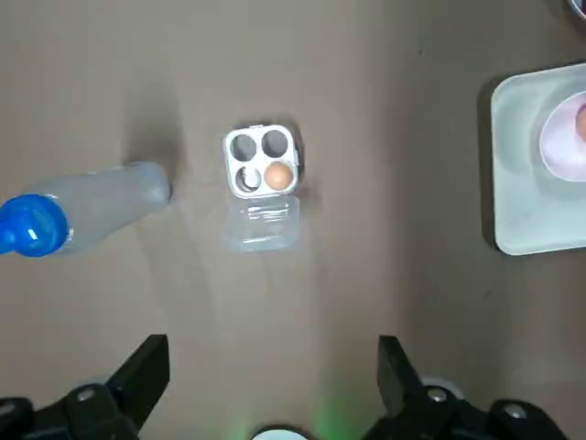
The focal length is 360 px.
Operator: Please report the distance between the fingertips and the egg at pixel column 277, row 173. [cm]
Robot: roughly 38.0 centimetres
